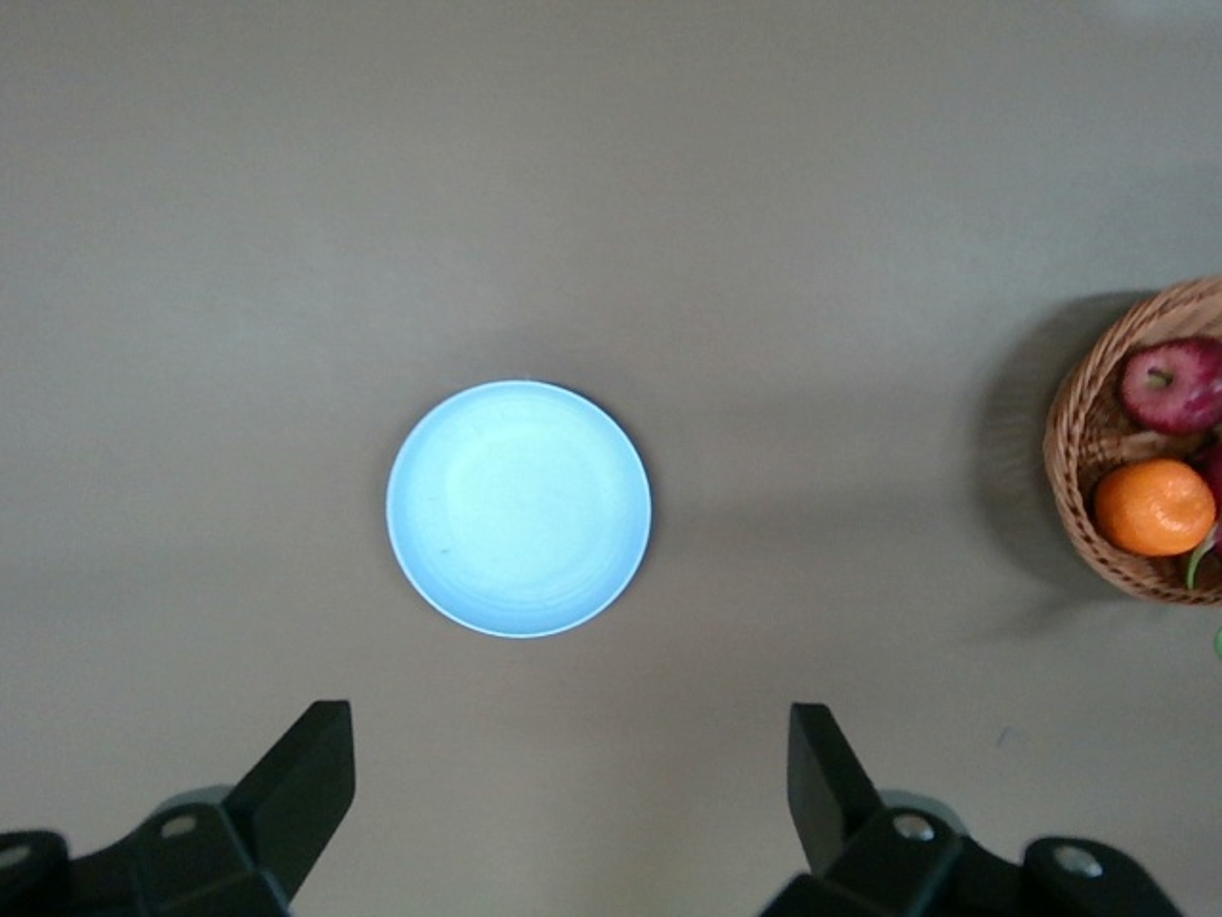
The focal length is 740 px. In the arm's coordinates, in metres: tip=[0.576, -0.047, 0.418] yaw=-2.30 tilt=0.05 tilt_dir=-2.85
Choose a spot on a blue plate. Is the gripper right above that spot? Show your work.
Blue plate: at (520, 507)
Going straight down, the gripper lands at: (581, 487)
Error right in the image ≈ -0.048 m
Error up in the image ≈ -0.015 m
Image right, in the arm's axes = (cos(yaw), sin(yaw)) = (cos(-2.30), sin(-2.30)) = (-0.666, -0.746)
Image up, in the arm's axes = (-sin(yaw), cos(yaw)) = (0.746, -0.666)
Move = error right * image right + error up * image up = -0.048 * (-0.666, -0.746) + (-0.015) * (0.746, -0.666) = (0.021, 0.046) m
Goal = tip + move = (0.576, -0.047) + (0.021, 0.046) = (0.597, -0.001) m
Length of the move = sqrt(0.021^2 + 0.046^2) = 0.051 m
Lined up (within 0.02 m)? 0.051 >= 0.02, so no
